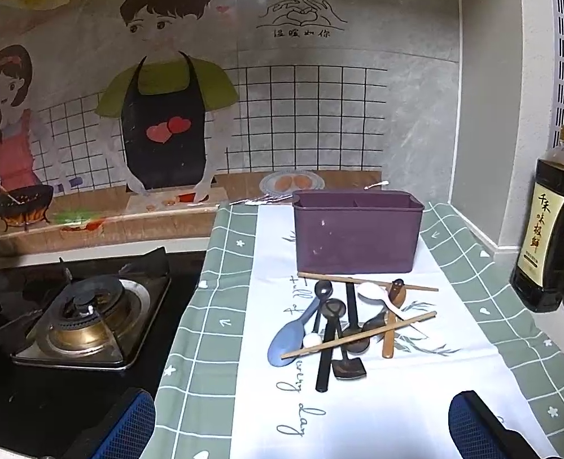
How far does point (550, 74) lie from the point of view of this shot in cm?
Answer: 35.3
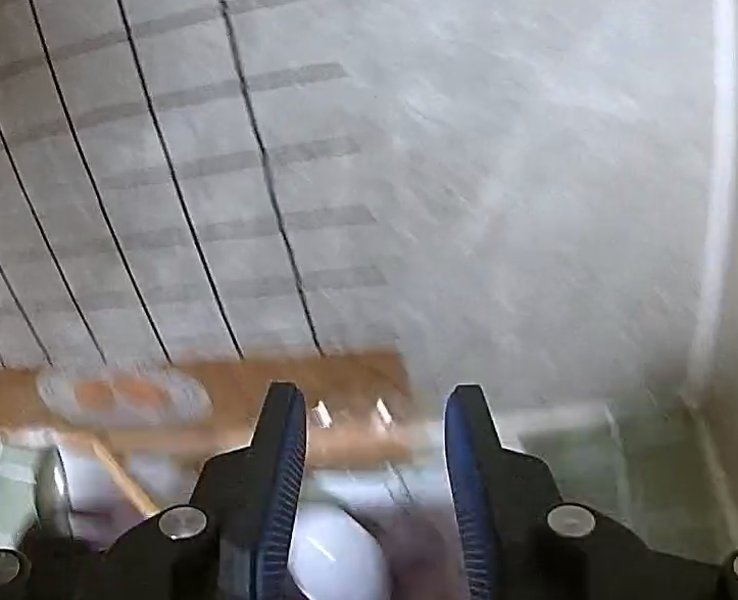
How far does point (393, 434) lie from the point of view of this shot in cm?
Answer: 31.6
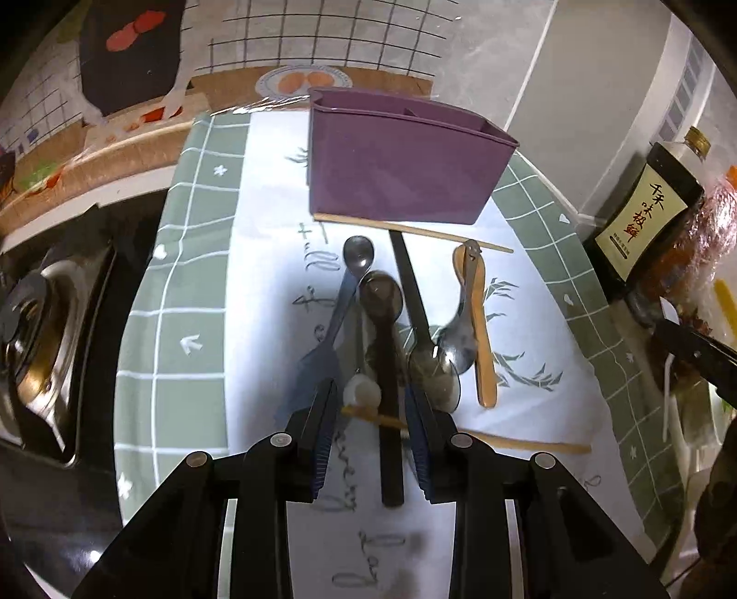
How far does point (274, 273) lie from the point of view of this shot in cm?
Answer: 20.1
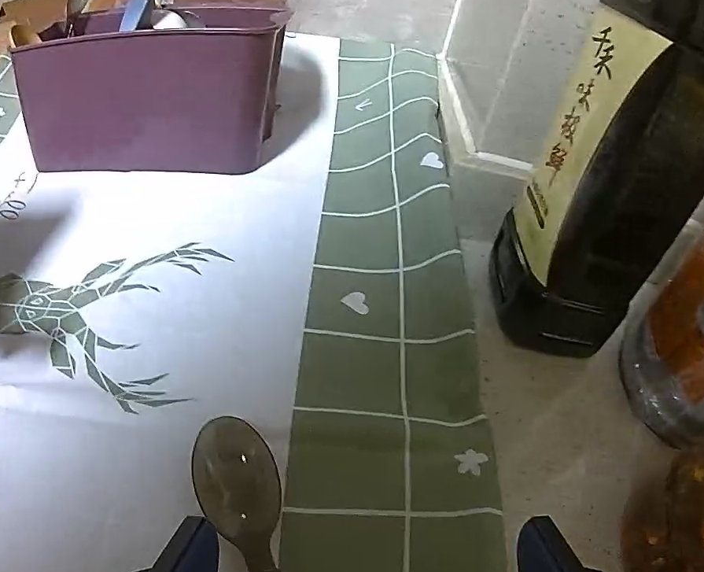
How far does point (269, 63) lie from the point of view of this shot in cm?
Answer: 27.7
